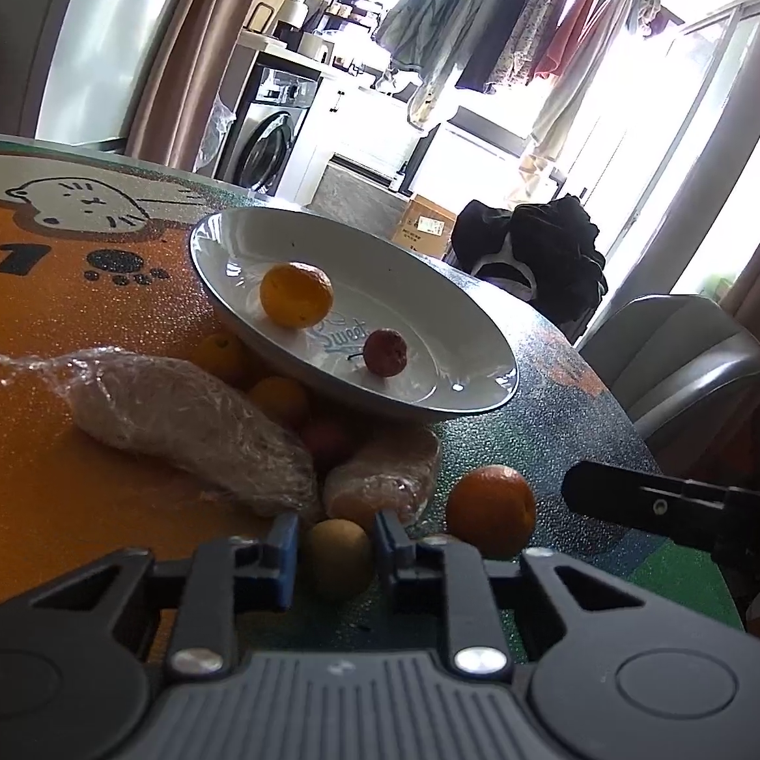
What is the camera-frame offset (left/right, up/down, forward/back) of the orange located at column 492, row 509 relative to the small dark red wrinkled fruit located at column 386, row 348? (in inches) 1.4 inches to the right, then 2.8 inches down, then 2.9 inches back
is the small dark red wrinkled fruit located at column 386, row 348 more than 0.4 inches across yep
